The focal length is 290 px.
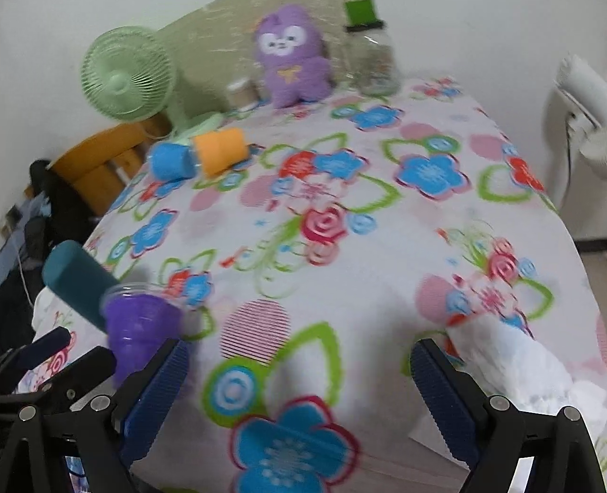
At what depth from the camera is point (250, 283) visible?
25.4cm

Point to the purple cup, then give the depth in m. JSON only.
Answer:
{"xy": [138, 321], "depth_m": 0.185}

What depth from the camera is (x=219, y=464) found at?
0.491 ft

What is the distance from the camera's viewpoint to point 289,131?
45.1 cm

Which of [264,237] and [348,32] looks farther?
[348,32]

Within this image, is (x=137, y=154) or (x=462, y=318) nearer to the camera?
(x=462, y=318)

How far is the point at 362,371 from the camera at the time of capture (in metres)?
0.173

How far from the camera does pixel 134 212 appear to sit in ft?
1.462

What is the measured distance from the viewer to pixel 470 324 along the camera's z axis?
164mm

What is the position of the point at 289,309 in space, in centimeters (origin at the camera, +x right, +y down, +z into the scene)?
(-1.1, 4.9, 22.3)

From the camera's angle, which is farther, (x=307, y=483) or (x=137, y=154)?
(x=137, y=154)

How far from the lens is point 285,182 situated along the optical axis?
346 millimetres

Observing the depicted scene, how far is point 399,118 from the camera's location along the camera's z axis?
1.264 ft

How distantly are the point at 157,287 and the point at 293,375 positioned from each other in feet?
0.630

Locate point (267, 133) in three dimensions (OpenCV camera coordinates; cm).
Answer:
(-6.2, -19.6, 47.4)

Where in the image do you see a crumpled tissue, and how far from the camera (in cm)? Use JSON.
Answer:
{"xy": [519, 363], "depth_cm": 13.4}

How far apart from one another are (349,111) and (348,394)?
0.427 m

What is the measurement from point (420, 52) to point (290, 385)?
65.5cm

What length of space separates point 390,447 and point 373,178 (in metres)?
0.255
